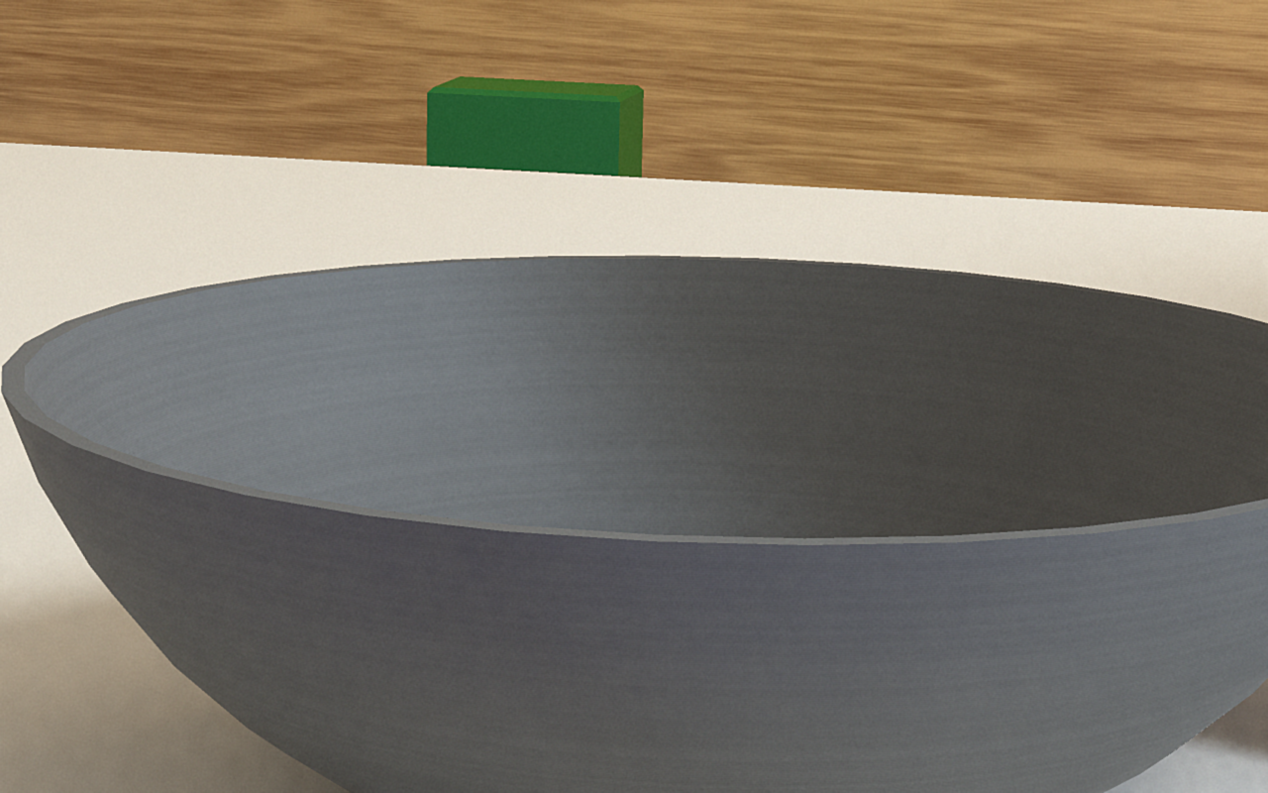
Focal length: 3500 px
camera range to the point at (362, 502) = 54 cm
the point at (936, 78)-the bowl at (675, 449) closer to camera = The bowl at (675, 449)
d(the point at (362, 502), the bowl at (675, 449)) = 5 cm
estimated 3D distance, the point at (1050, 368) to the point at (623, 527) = 7 cm
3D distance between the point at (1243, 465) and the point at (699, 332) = 10 cm
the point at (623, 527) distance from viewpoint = 55 cm
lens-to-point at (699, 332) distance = 57 cm
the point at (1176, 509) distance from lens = 52 cm
